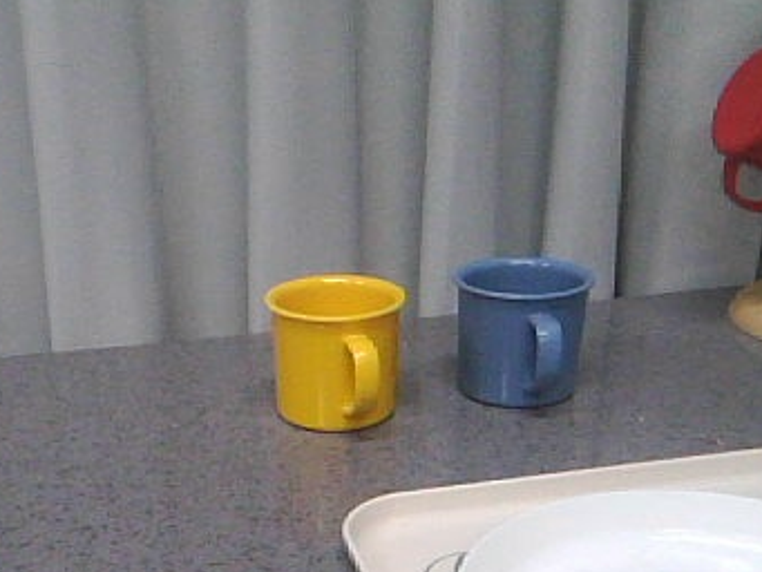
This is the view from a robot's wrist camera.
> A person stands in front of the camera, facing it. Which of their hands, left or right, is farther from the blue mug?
right
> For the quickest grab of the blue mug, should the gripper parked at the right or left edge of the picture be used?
right
